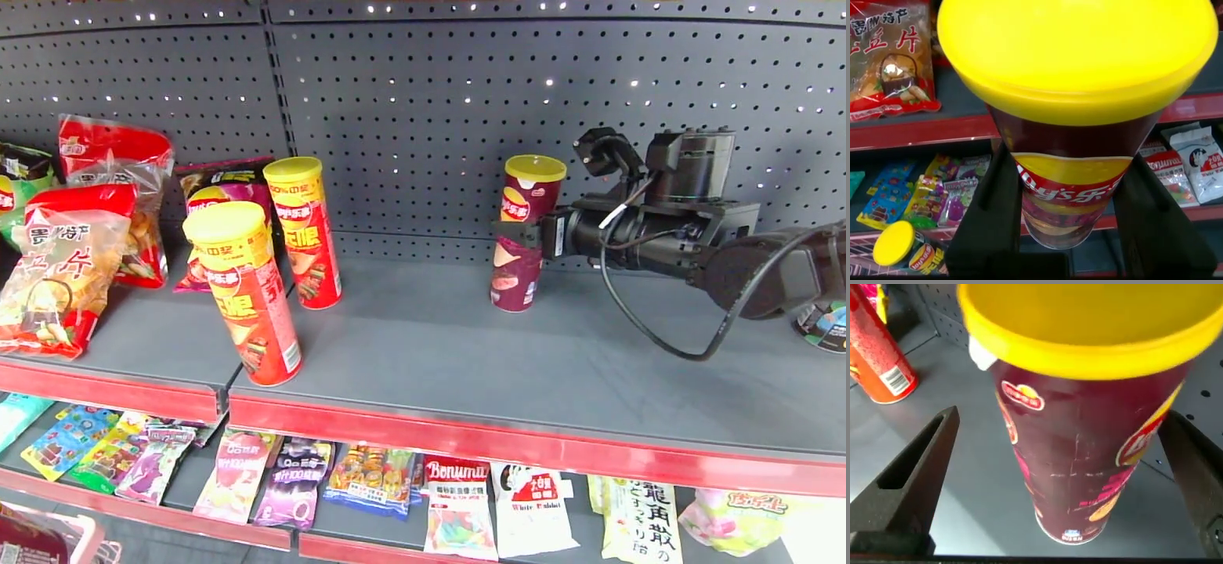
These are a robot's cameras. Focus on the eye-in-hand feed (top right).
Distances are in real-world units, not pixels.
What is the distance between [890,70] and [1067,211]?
0.435 metres

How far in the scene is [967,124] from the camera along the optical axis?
40.5 cm

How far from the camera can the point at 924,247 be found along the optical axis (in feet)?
1.380

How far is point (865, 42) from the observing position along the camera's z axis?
1.460 ft

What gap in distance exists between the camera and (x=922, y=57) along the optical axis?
0.446m

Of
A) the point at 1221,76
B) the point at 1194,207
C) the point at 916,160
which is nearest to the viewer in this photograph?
the point at 1221,76

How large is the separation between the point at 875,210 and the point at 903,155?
8.65 inches

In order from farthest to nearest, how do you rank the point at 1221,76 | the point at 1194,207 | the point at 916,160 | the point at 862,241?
1. the point at 916,160
2. the point at 1194,207
3. the point at 862,241
4. the point at 1221,76

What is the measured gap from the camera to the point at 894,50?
429 millimetres

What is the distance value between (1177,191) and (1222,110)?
38.9 centimetres

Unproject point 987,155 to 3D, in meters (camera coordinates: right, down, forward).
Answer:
(-0.168, 0.053, 0.883)

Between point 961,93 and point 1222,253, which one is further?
point 1222,253

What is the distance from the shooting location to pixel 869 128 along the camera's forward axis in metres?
0.424

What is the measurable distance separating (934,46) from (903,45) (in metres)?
0.083

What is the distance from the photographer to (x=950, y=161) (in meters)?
0.886

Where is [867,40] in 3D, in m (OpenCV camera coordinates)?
(-0.289, -0.169, 0.444)

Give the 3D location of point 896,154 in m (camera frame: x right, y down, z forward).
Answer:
(-0.498, 0.052, 0.915)

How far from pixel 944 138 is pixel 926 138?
3.0 cm

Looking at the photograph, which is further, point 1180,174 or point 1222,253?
point 1222,253

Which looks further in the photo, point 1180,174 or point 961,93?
point 1180,174

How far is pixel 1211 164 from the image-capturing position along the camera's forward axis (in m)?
0.723

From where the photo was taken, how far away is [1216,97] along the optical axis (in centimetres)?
37.1
